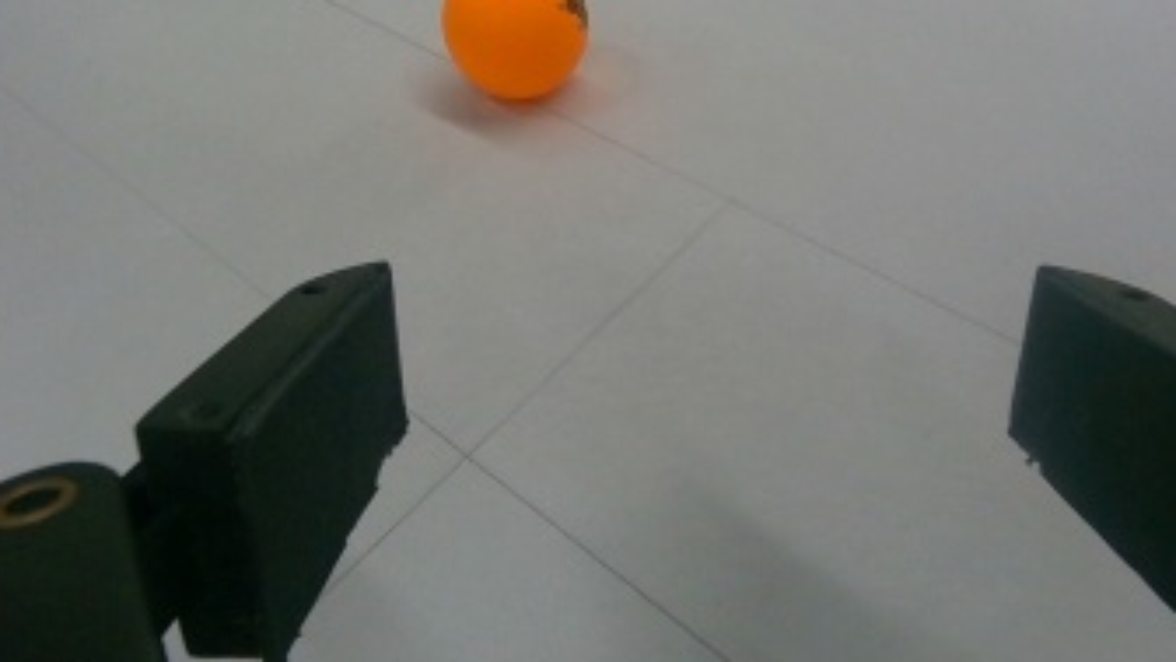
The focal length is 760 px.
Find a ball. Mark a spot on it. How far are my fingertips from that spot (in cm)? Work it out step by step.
Where the fingertips would meet: at (695, 310), depth ≈ 11.2 cm
Ball: at (516, 22), depth ≈ 19.6 cm
Forward = object depth − fingertip depth = 19.6 − 11.2 = 8.4 cm
Right of the fingertips ≈ -4.0 cm
Down from the fingertips ≈ -6.9 cm
Straight-line distance = √(forward² + right² + down²) = √(8.4² + (-4.0)² + (-6.9)²) = 11.6 cm
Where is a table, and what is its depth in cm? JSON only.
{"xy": [946, 110], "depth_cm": 22.5}
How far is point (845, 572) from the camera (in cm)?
13.0
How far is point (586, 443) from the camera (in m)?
0.15
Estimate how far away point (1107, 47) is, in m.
0.25
